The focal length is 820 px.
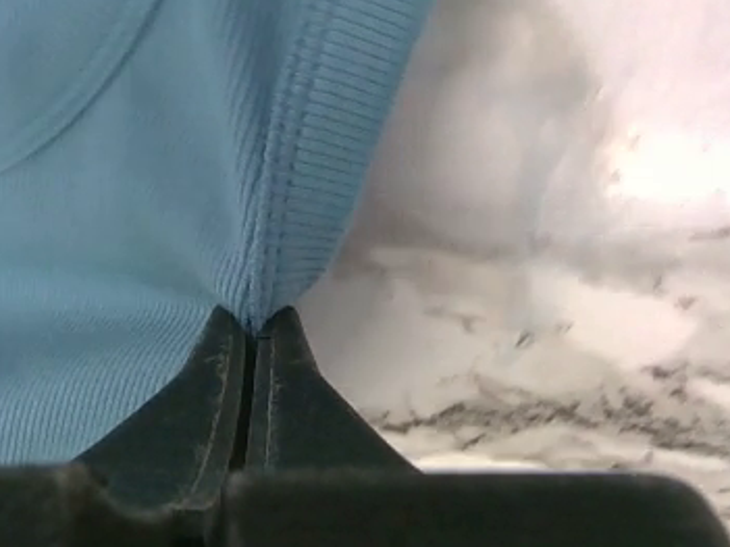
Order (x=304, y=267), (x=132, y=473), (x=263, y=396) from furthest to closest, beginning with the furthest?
1. (x=304, y=267)
2. (x=263, y=396)
3. (x=132, y=473)

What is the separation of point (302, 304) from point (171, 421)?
0.293ft

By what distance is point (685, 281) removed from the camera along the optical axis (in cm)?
16.0

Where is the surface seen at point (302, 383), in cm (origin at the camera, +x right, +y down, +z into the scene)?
(-0.8, 1.4, 10.4)

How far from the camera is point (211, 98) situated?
0.149 m

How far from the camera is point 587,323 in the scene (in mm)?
169

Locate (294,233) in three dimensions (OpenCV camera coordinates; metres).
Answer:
(-0.013, -0.008, 0.153)

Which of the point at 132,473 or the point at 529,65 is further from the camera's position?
the point at 529,65

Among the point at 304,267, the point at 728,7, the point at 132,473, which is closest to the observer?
the point at 132,473

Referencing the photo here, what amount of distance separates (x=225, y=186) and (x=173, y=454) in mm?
85

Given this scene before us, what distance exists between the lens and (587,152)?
15.1cm

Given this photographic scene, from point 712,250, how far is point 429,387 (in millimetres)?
64

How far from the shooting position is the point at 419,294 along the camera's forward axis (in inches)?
6.77

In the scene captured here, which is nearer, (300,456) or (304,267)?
(300,456)

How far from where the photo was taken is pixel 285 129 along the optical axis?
0.473 feet

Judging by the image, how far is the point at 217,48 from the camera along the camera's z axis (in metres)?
0.143

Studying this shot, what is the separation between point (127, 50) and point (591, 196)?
0.093 m

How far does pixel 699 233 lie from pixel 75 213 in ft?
0.417

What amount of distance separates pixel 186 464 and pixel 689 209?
0.364 ft

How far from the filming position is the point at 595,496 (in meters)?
0.035

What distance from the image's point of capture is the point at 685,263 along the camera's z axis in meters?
0.159

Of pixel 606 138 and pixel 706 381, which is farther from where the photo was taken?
pixel 706 381

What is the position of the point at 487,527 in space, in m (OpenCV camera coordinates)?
(0.005, 0.010, 0.033)
